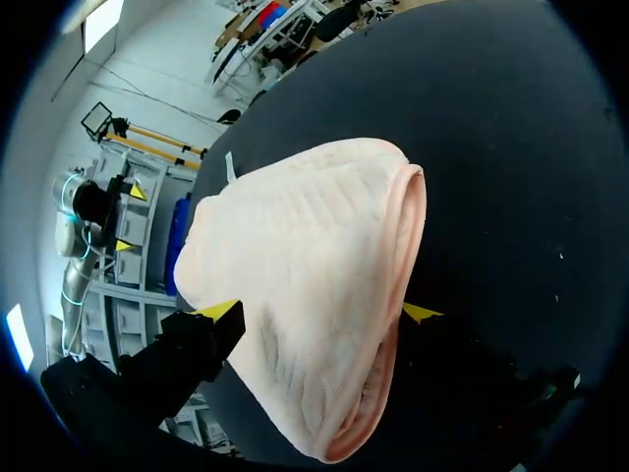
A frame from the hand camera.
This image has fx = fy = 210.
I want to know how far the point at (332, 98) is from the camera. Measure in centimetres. 18.7 cm
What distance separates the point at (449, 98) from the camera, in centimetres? 9.7 cm
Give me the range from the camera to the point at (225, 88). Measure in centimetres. 179.6 cm
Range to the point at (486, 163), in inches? 3.1 in
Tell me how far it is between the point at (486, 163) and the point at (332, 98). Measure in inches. 6.7 in
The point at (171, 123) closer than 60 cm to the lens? No
